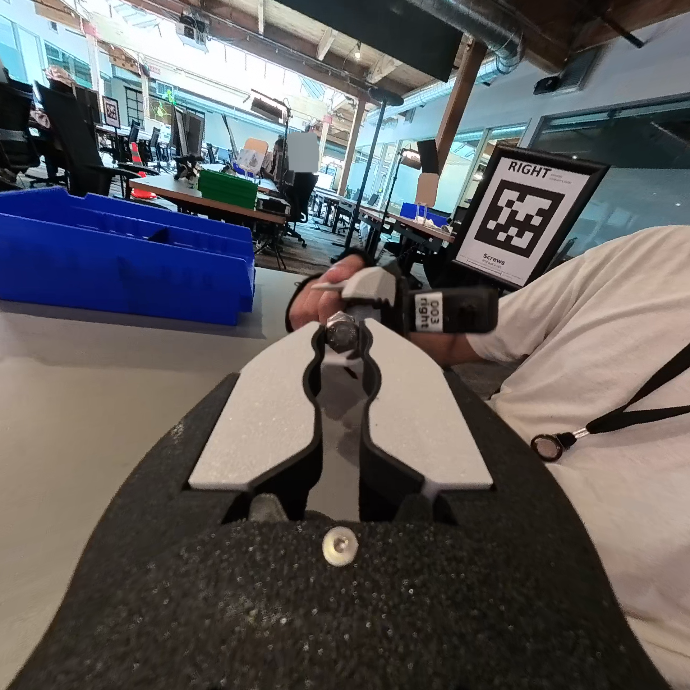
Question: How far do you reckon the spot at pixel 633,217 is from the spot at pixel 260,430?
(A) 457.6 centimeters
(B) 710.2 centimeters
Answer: (A) 457.6 centimeters

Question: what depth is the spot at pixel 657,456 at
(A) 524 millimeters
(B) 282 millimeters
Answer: (B) 282 millimeters

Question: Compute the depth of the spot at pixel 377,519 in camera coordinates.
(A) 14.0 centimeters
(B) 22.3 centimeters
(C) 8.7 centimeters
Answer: (B) 22.3 centimeters

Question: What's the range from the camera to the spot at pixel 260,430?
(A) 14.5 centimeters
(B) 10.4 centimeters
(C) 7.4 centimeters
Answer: (C) 7.4 centimeters

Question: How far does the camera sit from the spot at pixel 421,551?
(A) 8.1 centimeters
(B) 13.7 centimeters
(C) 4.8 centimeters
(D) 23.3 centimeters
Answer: (C) 4.8 centimeters

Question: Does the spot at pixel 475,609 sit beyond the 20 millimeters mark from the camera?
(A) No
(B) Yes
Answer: (B) Yes

